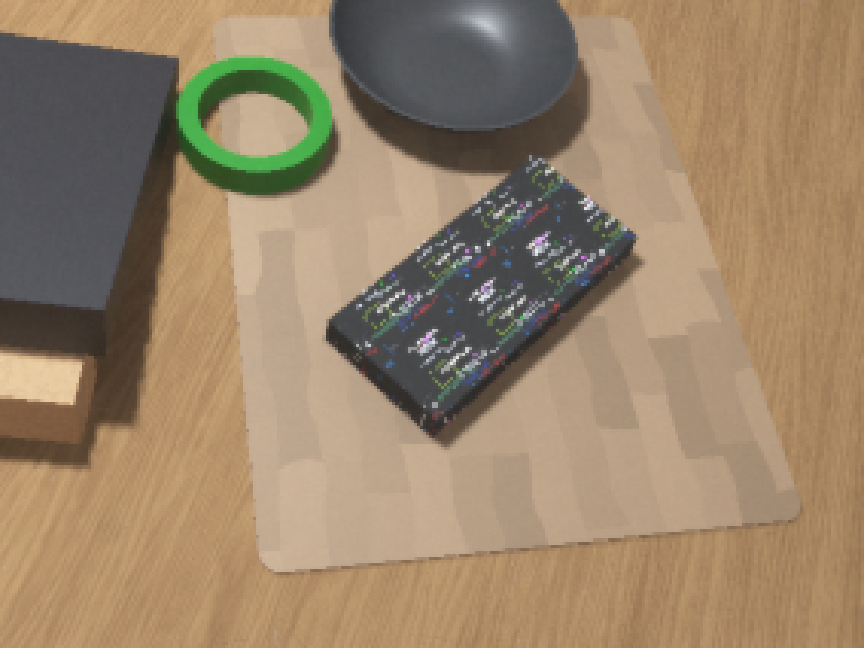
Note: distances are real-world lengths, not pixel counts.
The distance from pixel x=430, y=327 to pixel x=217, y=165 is 6.9in.
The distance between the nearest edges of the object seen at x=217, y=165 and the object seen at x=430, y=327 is 3.8in.
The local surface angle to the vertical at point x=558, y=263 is 90 deg.
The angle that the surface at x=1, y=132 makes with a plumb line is 77 deg.
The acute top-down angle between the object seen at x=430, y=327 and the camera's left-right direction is 47 deg.
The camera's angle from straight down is 33 deg.
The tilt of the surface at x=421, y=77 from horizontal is 0 deg.
